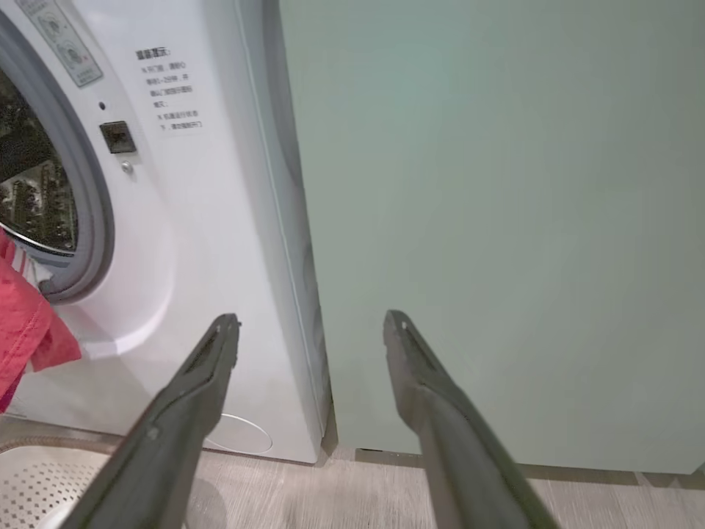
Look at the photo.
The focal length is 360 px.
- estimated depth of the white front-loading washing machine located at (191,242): 28 cm
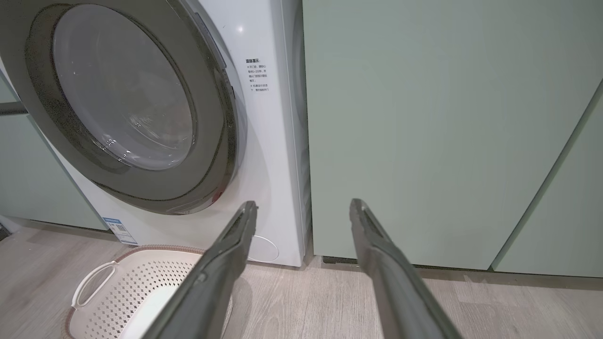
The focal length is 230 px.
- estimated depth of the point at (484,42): 29 cm
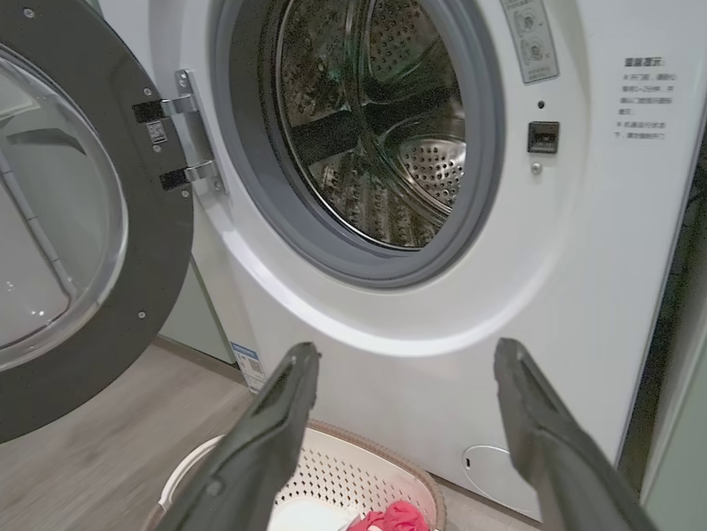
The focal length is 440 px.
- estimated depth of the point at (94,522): 67 cm
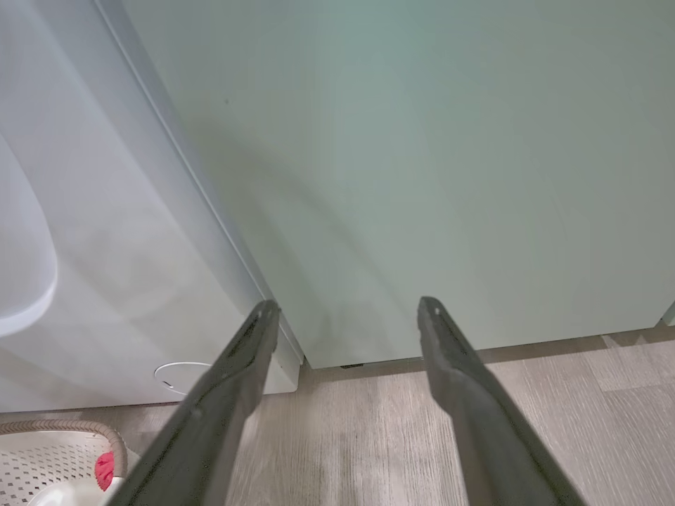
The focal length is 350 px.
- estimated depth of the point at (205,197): 26 cm
